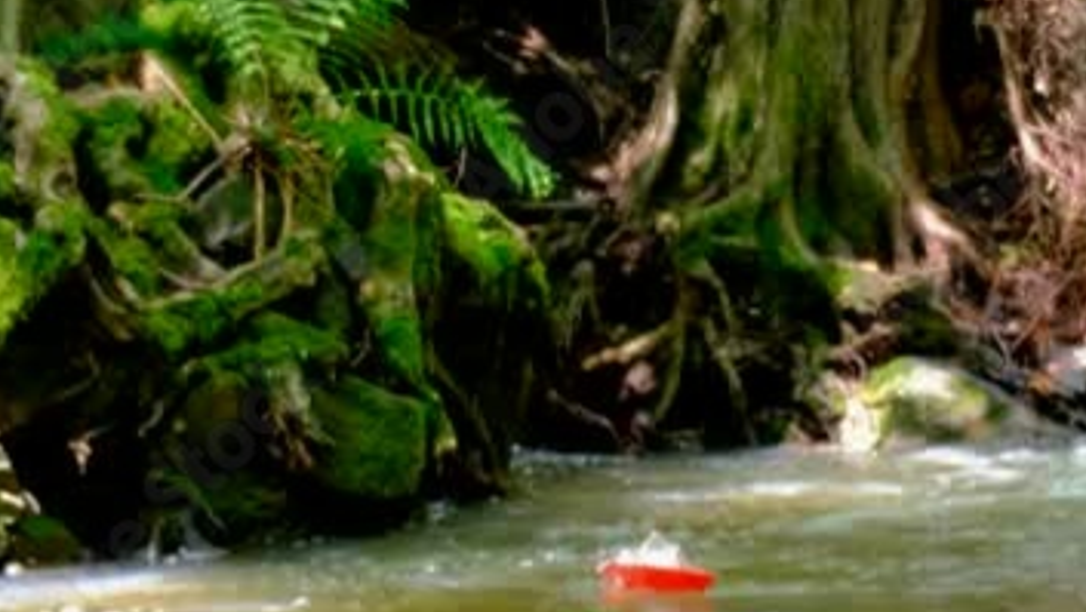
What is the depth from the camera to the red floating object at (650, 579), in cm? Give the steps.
Opposite edges: (599, 572), (715, 582)
Actual size across the line of sight ≈ 35.8 cm
Apparent size = √((715 − 599)² + (582 − 572)²) = 116 px
Focal length ≈ 2620 px
Distance from the camera = focal length × actual size ÷ apparent size = 2620 × 35.8 ÷ 116 = 808.6 cm
